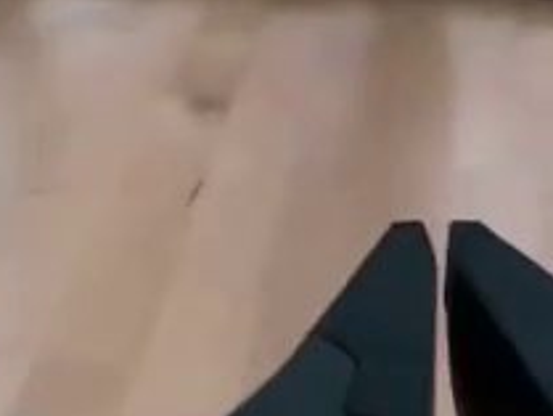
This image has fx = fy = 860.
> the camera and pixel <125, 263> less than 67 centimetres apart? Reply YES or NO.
YES
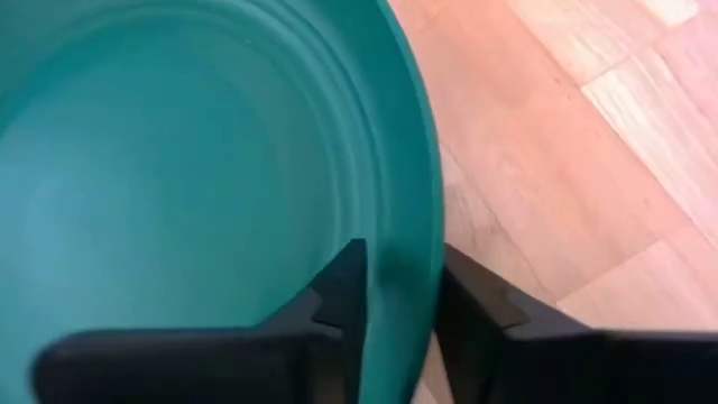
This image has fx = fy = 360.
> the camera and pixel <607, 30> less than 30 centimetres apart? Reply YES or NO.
YES
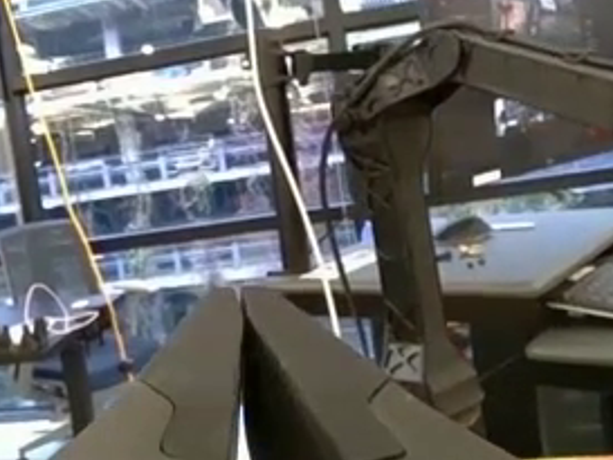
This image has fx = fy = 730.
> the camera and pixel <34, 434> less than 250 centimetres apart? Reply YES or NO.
NO
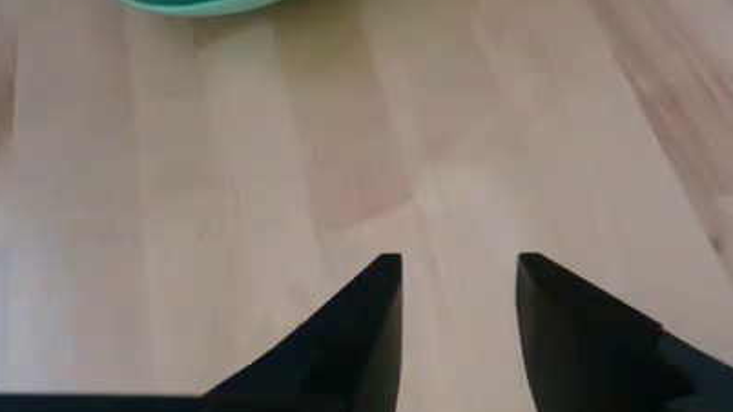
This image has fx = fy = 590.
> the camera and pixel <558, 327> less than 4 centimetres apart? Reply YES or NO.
NO
